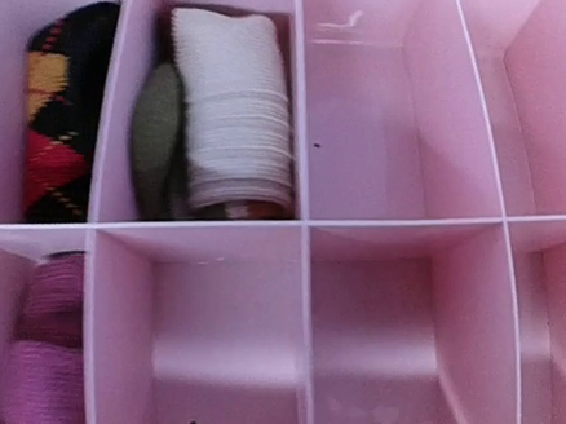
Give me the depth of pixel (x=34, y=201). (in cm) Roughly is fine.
About 15 centimetres from the camera.
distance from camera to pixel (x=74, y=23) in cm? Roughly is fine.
15 centimetres from the camera.
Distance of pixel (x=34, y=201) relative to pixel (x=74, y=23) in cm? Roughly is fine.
approx 7 centimetres
